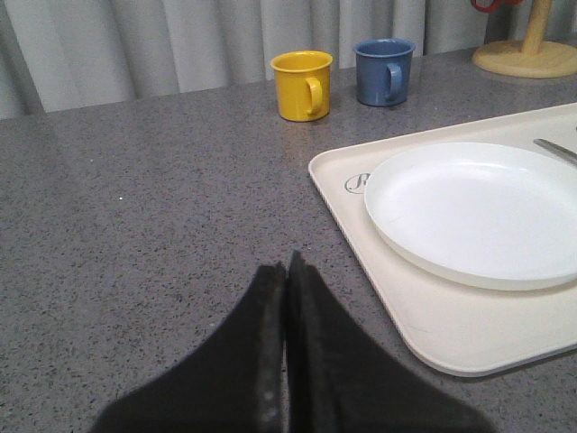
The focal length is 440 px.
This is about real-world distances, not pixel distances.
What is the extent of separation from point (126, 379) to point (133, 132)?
14.97 inches

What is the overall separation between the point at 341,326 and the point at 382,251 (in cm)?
26.6

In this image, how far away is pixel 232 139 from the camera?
0.539 metres

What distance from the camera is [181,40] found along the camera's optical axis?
2.137 ft

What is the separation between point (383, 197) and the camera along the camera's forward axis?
402 millimetres

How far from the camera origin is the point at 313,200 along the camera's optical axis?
0.414m

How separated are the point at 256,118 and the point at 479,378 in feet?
1.392

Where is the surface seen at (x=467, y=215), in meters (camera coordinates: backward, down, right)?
(-0.373, 0.016, 0.149)

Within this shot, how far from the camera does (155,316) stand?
1.011ft

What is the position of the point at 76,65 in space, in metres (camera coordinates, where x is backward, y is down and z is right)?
(-0.636, -0.187, -0.304)

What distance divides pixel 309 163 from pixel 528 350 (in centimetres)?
27.5

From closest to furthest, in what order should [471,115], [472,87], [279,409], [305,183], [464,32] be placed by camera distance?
[279,409]
[305,183]
[471,115]
[472,87]
[464,32]

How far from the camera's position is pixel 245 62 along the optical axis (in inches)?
27.61

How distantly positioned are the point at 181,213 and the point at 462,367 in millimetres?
268

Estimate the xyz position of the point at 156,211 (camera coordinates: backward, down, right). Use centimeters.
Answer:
(-41.7, 1.4, -12.5)

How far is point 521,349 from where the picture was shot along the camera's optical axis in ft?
0.863

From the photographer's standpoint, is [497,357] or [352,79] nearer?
[497,357]

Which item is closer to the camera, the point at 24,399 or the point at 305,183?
the point at 24,399

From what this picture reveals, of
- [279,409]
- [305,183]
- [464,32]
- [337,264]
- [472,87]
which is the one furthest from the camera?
[464,32]

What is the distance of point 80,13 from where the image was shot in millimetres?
603

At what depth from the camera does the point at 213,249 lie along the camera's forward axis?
36.4 cm

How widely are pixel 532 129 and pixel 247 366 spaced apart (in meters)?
0.519
